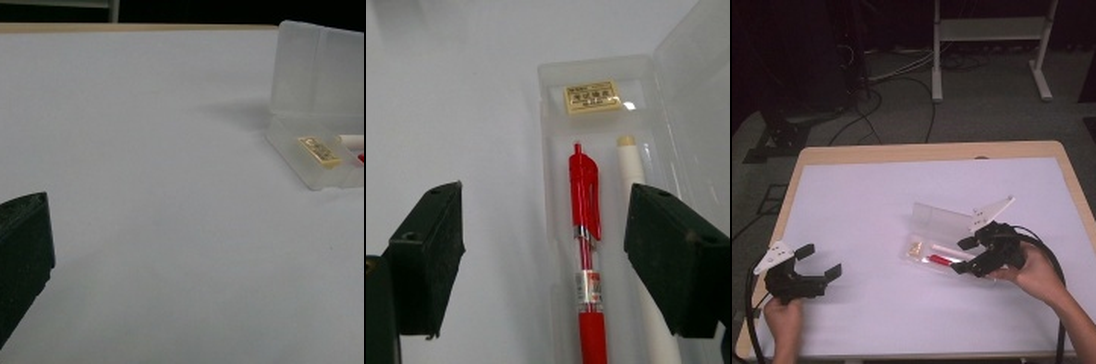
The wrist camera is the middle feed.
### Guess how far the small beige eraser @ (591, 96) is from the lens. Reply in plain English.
In this image, the depth of the small beige eraser @ (591, 96) is roughly 8.1 inches.

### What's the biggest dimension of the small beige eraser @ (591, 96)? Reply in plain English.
The estimate for the length of the small beige eraser @ (591, 96) is 1.3 inches.

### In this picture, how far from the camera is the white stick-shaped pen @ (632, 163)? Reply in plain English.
The depth at the white stick-shaped pen @ (632, 163) is 7.2 inches.

